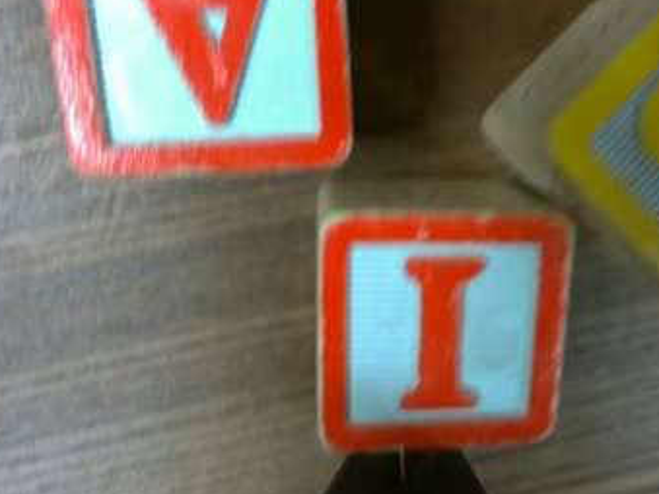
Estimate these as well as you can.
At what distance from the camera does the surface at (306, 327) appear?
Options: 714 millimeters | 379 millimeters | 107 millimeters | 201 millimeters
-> 107 millimeters
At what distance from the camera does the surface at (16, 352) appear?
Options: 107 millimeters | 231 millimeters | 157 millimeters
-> 107 millimeters
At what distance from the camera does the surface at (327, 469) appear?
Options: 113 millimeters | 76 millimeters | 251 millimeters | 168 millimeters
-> 113 millimeters
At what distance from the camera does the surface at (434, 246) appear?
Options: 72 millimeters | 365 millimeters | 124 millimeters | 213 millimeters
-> 72 millimeters
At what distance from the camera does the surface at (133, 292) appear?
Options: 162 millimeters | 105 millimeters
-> 105 millimeters
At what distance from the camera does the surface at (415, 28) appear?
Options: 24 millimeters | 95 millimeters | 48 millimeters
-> 95 millimeters
